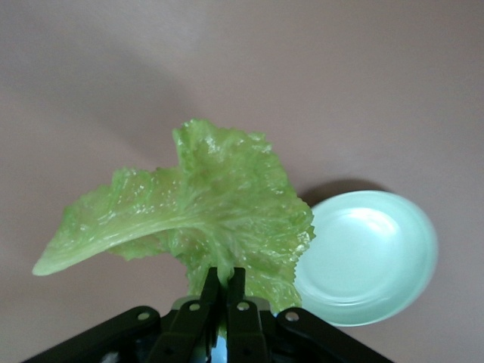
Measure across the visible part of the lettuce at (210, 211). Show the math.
Real size ≈ 12.9 cm
Endpoints: (88, 193), (312, 227)
Size in the image = √((312 − 88)² + (227 − 193)²) = 227 px
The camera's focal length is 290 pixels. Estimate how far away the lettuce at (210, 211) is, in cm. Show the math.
Depth = focal length × real size / size in the image = 290 × 12.9 / 227 = 16.5 cm
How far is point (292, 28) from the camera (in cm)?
32.1
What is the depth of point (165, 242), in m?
0.169
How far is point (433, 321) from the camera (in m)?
0.435
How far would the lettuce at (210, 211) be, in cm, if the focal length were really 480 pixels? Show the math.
Depth = focal length × real size / size in the image = 480 × 12.9 / 227 = 27.3 cm
